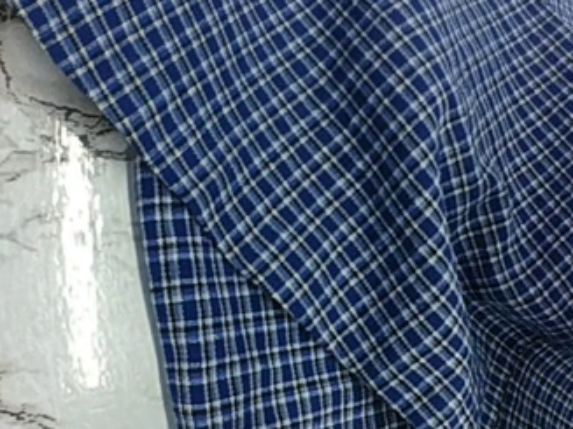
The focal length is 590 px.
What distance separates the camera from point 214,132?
13.8 cm

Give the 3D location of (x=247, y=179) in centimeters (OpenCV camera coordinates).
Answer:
(-0.9, -0.8, 14.1)

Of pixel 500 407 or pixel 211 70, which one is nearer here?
pixel 211 70

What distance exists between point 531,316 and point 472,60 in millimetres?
78

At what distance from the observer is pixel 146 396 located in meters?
0.13

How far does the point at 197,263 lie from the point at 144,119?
0.04 metres

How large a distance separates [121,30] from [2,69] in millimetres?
31

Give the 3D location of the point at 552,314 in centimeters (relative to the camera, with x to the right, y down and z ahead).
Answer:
(7.8, 3.0, 15.9)

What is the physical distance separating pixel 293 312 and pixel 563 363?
10.8 cm

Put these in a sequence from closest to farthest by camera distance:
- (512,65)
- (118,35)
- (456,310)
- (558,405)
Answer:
(118,35)
(456,310)
(512,65)
(558,405)

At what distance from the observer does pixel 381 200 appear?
0.15 metres

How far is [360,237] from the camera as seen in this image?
147 mm

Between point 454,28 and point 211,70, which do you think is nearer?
point 211,70

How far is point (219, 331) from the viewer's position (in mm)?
137

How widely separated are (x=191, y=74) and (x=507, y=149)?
9.2 cm

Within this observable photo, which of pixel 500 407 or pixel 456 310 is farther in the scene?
pixel 500 407

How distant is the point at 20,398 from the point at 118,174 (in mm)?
56

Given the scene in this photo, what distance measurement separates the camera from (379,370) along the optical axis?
15.0 cm

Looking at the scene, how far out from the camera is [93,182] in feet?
0.44

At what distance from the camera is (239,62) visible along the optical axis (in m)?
0.14

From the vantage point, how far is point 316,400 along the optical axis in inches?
5.90

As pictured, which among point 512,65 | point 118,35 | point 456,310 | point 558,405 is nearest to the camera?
point 118,35

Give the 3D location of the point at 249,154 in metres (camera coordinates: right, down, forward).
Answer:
(-0.009, -0.014, 0.141)
